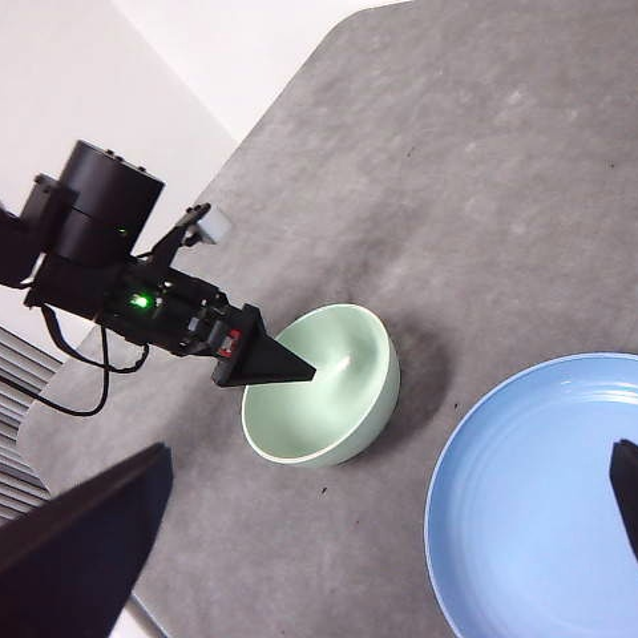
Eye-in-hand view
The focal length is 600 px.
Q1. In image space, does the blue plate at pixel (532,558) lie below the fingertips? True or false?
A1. true

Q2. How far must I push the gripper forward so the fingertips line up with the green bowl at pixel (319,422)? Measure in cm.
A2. 32 cm

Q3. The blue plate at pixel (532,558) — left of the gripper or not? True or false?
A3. false

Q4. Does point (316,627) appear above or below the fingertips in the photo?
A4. below

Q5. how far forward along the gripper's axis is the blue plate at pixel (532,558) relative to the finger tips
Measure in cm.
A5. 17 cm

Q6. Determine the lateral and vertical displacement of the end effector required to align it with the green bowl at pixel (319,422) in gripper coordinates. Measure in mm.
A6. 59 mm left; 187 mm down

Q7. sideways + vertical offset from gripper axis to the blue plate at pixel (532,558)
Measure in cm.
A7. 8 cm right; 19 cm down

